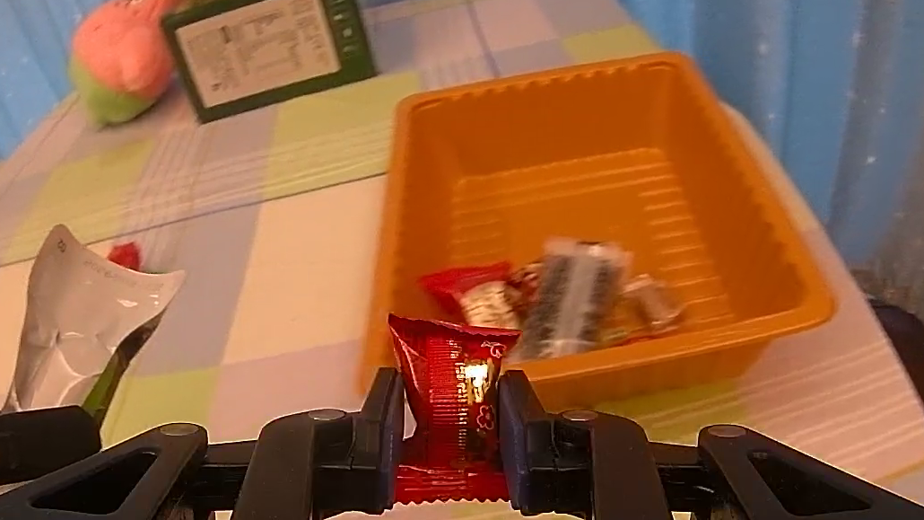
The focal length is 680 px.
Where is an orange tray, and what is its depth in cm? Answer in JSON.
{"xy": [628, 153], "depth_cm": 49.3}
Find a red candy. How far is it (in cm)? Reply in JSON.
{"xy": [448, 364], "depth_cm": 14.4}
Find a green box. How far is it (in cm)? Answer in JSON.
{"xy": [289, 31], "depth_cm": 65.0}
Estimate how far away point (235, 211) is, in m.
0.549
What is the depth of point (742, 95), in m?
0.954
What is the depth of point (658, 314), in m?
0.355
